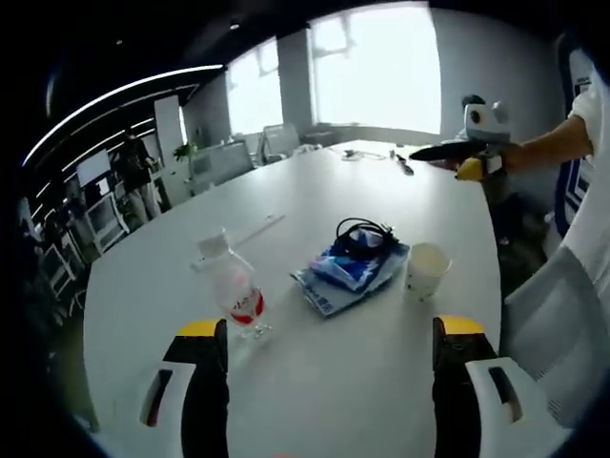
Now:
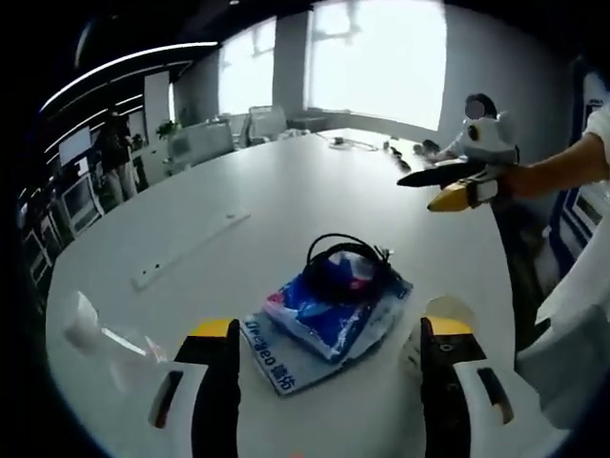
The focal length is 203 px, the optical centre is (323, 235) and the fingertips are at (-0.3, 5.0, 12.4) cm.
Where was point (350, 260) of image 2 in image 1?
[365, 233]
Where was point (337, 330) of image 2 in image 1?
[359, 274]
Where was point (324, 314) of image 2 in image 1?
[350, 265]
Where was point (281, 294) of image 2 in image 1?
[321, 255]
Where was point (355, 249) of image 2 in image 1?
[368, 227]
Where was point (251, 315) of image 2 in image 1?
[299, 271]
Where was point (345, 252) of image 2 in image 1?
[361, 229]
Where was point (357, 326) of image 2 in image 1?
[372, 272]
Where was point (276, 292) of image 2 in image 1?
[317, 255]
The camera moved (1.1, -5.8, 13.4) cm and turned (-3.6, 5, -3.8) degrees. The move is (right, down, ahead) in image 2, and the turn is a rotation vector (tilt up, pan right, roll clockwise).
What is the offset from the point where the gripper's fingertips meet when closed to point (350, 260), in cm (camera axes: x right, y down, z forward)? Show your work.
Same point in image 1: (365, 233)
Lens distortion: small
Corrected for the turn = (365, 233) rotated by (3.6, -5, 3.8) degrees = (347, 223)
Disparity in y = 223 − 260 = -37 px
Pixels from centre = 223 − 235 = -12 px
Depth = (focal length × move down − pixels from centre × move ahead) ÷ disparity = (203 × (-5.8) − (-12) × 13.4) ÷ (-37) = (-1177.4 − (-160.8)) ÷ (-37) = -1016.6 ÷ (-37) = 27.5 cm
Right of the camera = (x − centre x) × depth ÷ focal length = (350 − 323) × 27.5 ÷ 203 = 3.7 cm
Down from the camera = (y − centre y) × depth ÷ focal length = (260 − 235) × 27.5 ÷ 203 = 3.4 cm
From the fingertips = (right, down, depth) − fingertips = (3.7, 3.4, 27.5) − (-0.3, 5.0, 12.4) = (4.0, -1.6, 15.1) cm
Between the fingers? no
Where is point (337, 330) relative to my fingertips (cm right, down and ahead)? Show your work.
Same point in image 1: (359, 274)
Lens distortion: too large to triangulate
Depth by eye ≈ 20.5 cm
Right of the camera ≈ 1.5 cm
Down from the camera ≈ 10.5 cm
From the fingertips = (right, down, depth) − fingertips = (1.5, 10.5, 20.5) − (-0.3, 5.0, 12.4) = (1.8, 5.5, 8.1) cm
Between the fingers? no
